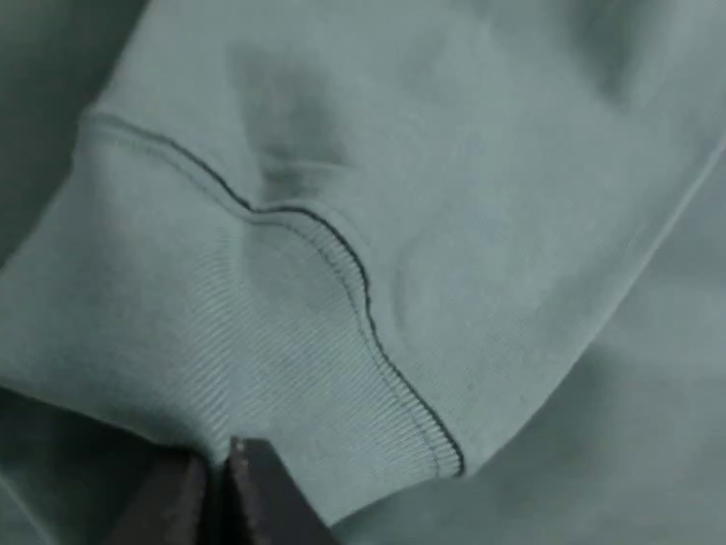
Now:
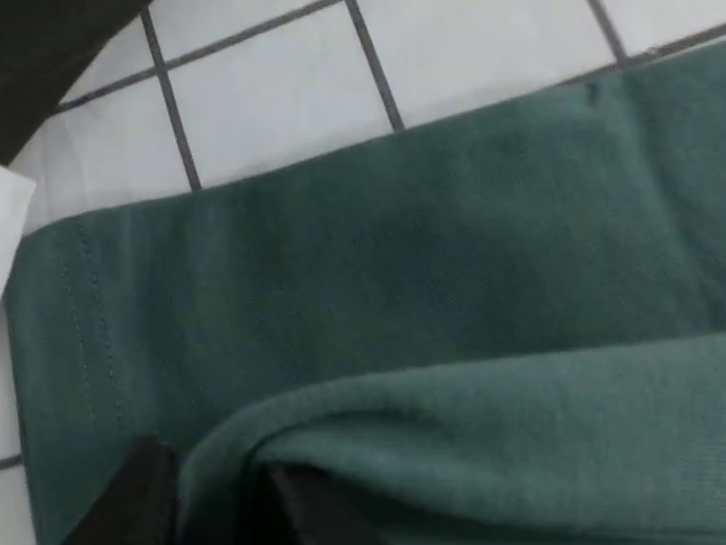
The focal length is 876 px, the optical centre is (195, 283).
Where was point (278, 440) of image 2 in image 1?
on the gripper
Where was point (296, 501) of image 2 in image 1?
on the gripper
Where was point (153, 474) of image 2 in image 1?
on the gripper
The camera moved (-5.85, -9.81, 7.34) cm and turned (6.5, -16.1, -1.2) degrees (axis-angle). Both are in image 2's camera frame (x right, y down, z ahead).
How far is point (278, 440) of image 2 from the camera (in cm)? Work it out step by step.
Same point in image 1: it moves with the camera, so can't triangulate
Depth by eye ≈ 10.4 cm
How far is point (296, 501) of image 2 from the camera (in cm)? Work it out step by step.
Same point in image 1: it moves with the camera, so can't triangulate
Depth by eye ≈ 9.6 cm
